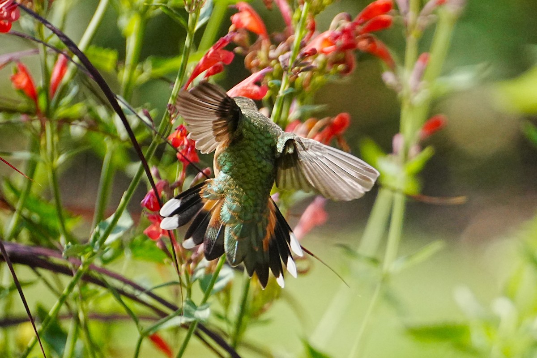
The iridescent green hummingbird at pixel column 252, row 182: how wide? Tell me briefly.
Roughly 6.3cm.

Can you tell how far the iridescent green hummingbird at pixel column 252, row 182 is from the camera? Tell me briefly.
Approximately 33.3cm.

